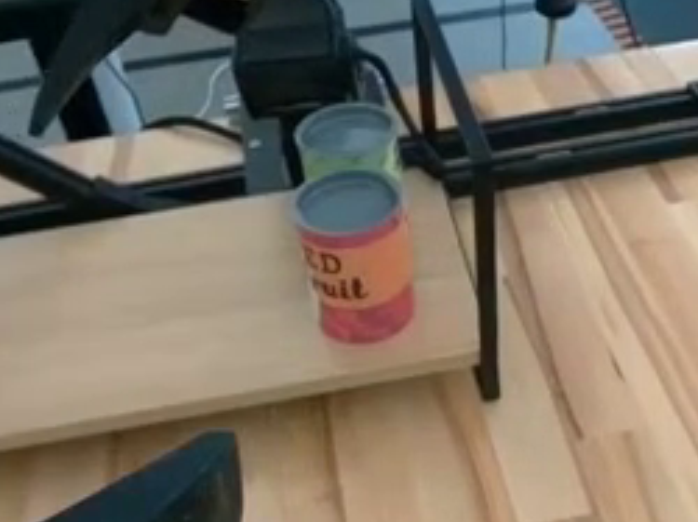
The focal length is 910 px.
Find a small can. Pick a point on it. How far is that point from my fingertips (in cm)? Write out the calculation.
Where the fingertips would meet: at (537, 468), depth ≈ 10.9 cm
Small can: at (350, 205), depth ≈ 52.2 cm
Ahead = object depth − fingertip depth = 52.2 − 10.9 = 41.3 cm
Right of the fingertips ≈ -6.7 cm
Down from the fingertips ≈ -8.1 cm
Straight-line distance = √(ahead² + right² + down²) = √(41.3² + (-6.7)² + (-8.1)²) = 42.6 cm
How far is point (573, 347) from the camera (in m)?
0.60
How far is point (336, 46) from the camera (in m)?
0.62
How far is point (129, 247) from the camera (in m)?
0.64
